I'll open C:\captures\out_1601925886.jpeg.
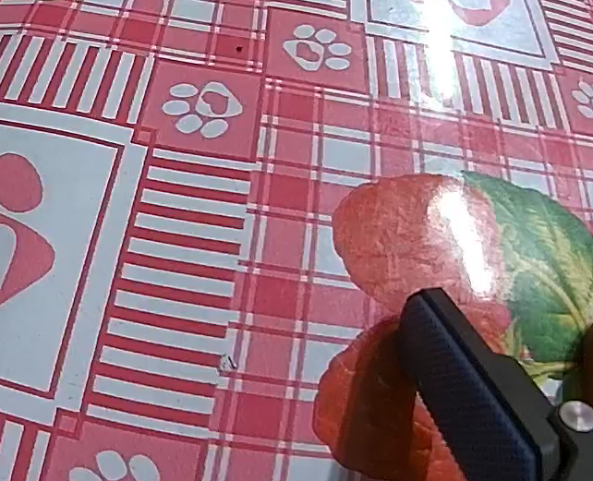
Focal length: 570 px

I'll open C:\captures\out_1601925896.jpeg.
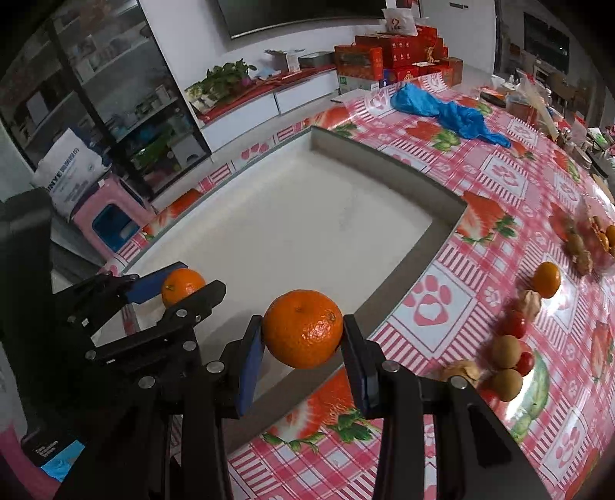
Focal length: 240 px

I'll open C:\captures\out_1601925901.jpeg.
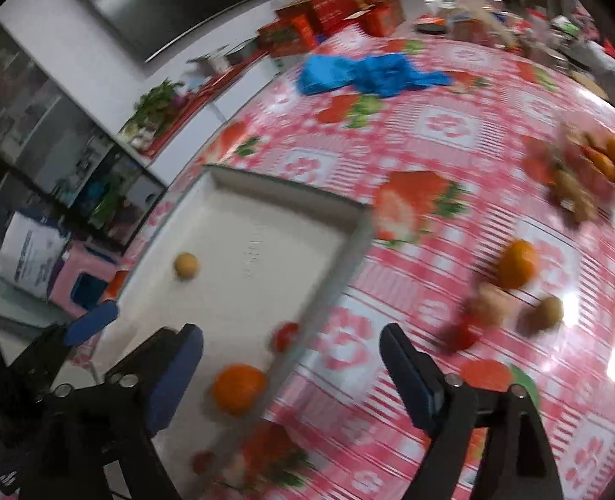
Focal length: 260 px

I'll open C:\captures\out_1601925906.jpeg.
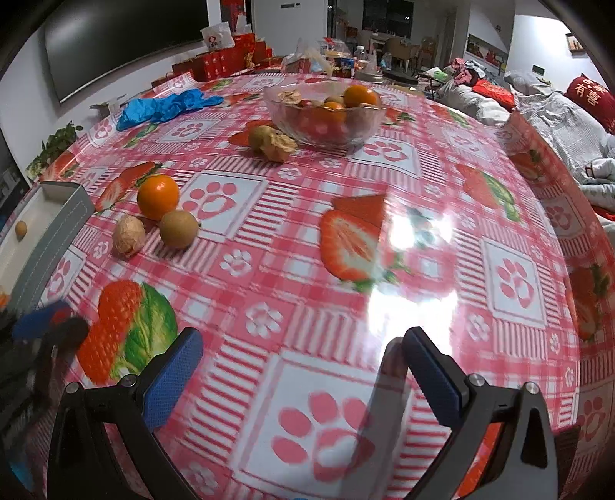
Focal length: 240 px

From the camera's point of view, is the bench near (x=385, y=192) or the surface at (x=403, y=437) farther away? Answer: Of the surface at (x=403, y=437) and the bench near (x=385, y=192), the one with the larger depth is the bench near (x=385, y=192).
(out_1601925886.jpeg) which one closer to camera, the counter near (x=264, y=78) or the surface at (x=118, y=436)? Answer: Of the counter near (x=264, y=78) and the surface at (x=118, y=436), the lower depth value goes to the surface at (x=118, y=436).
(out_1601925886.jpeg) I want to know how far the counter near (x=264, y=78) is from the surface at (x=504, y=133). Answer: From the counter near (x=264, y=78) to the surface at (x=504, y=133) it is 7.2 centimeters.
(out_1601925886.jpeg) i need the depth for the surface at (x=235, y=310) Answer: Measured from the camera, the surface at (x=235, y=310) is 12.0 centimeters away.
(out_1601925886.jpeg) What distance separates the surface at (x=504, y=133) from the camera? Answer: The camera sees the surface at (x=504, y=133) at a depth of 15.7 centimeters.
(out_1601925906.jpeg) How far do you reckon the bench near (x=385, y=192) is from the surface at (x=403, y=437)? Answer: The bench near (x=385, y=192) and the surface at (x=403, y=437) are 17.0 centimeters apart.
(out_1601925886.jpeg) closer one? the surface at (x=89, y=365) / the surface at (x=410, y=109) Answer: Depth-wise, of the surface at (x=89, y=365) and the surface at (x=410, y=109), the nearer is the surface at (x=89, y=365).
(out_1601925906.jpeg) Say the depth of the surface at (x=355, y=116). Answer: The depth at the surface at (x=355, y=116) is 17.1 centimeters.
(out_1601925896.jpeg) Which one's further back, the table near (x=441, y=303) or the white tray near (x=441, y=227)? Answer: Of the pair the table near (x=441, y=303) and the white tray near (x=441, y=227), the one farther out is the white tray.
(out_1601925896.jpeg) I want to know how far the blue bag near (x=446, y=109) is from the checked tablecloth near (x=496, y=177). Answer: From the blue bag near (x=446, y=109) to the checked tablecloth near (x=496, y=177) it is 17.5 centimeters.
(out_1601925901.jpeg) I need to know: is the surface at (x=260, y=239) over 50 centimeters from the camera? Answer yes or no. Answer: no
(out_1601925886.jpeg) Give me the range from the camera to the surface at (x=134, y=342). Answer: The surface at (x=134, y=342) has a depth from the camera of 11.3 centimeters.
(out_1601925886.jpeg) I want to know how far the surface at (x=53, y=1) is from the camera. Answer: The camera sees the surface at (x=53, y=1) at a depth of 14.8 centimeters.
